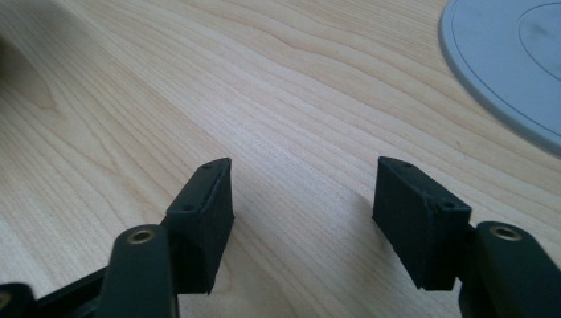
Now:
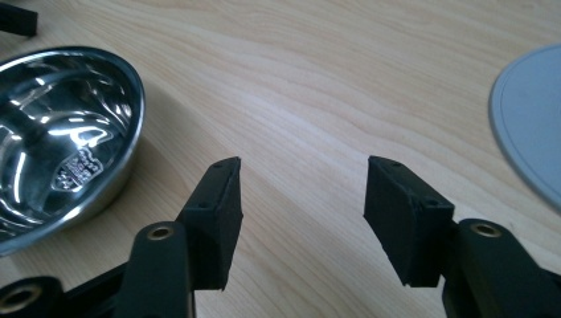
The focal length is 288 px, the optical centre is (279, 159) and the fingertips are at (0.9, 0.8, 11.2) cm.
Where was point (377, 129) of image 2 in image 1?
[307, 44]
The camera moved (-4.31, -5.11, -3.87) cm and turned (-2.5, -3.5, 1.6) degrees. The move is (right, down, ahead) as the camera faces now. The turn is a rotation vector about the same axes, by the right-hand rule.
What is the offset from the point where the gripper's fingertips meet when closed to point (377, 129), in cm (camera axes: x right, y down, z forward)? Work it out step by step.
Same point in image 1: (307, 44)
Lens distortion: small
With the camera's turn undone = (307, 44) rotated by (2.5, 3.5, -1.6) degrees = (322, 27)
Disparity in y = 27 - 129 = -102 px
Pixels from centre = 27 - 159 = -132 px
Depth = (focal length × move down - pixels from centre × move ahead) / disparity = (288 × (-5.11) - (-132) × (-3.87)) / (-102) = (-1471.68 - 510.84) / (-102) = -1982.52 / (-102) = 19.4 cm
Right of the camera = (x - centre x) × depth / focal length = (377 - 279) × 19.4 / 288 = 6.6 cm
Down from the camera = (y - centre y) × depth / focal length = (129 - 159) × 19.4 / 288 = -2.0 cm
Offset = (right, down, depth) - fingertips = (6.6, -2.0, 19.4) - (0.9, 0.8, 11.2) = (5.7, -2.8, 8.2) cm
Is that point where the fingertips would close? no
